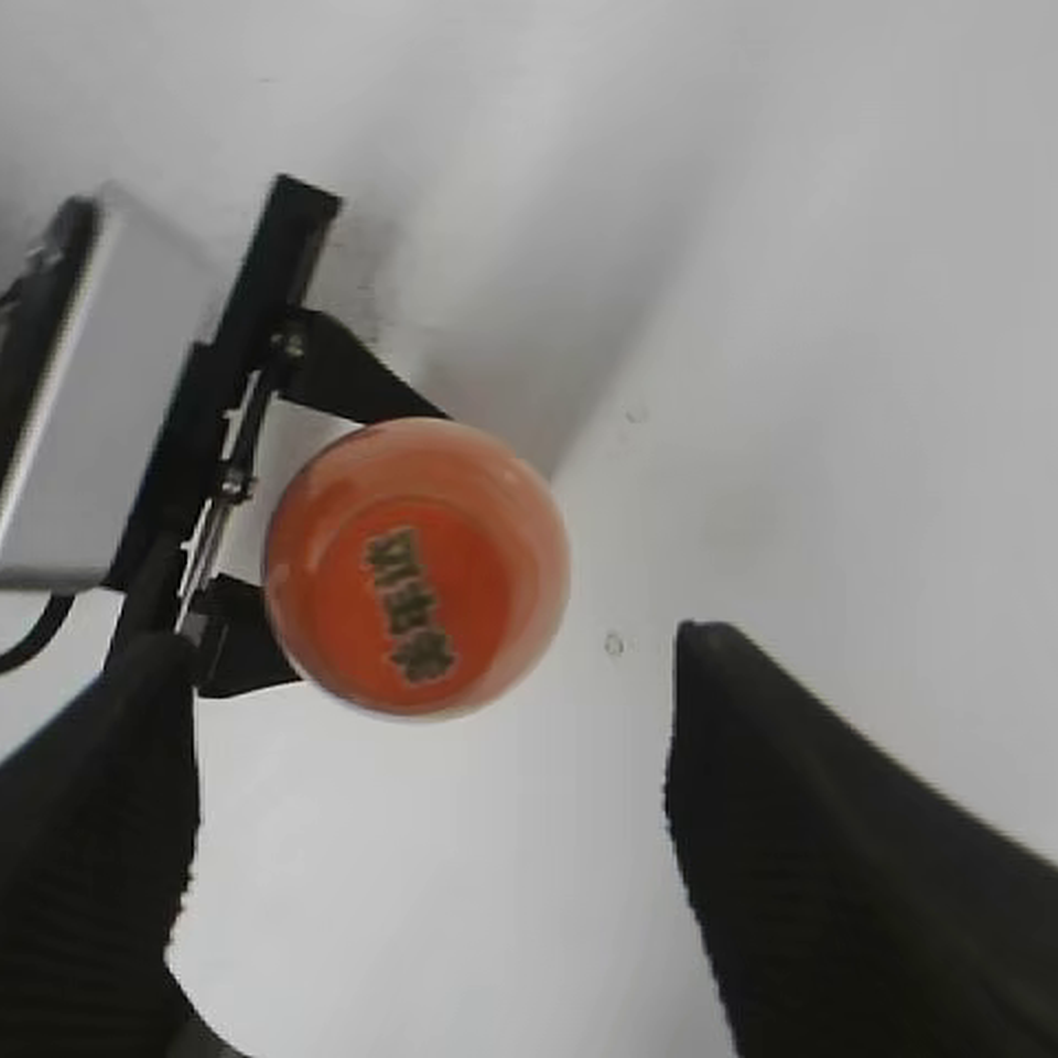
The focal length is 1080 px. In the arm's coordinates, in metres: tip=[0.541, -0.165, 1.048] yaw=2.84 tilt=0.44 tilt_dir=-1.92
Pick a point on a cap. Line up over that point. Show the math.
Cap: at (413, 569)
Spot straight below the gripper: (433, 682)
Gap right in the picture ≈ -0.003 m
Gap up in the picture ≈ 0.015 m
Picture right, in the arm's axes = (cos(yaw), sin(yaw)) = (cos(2.84), sin(2.84)) = (-0.955, 0.297)
Picture up, in the arm's axes = (-sin(yaw), cos(yaw)) = (-0.297, -0.955)
Move = gap right × picture right + gap up × picture up = -0.003 × (-0.955, 0.297) + 0.015 × (-0.297, -0.955) = (-0.002, -0.015) m
New position = tip + move = (0.541, -0.165) + (-0.002, -0.015) = (0.539, -0.180) m
Distance to move = √((-0.002)² + (-0.015)²) = 0.015 m
Lined up already (within 0.02 m)? 0.015 < 0.02, so yes
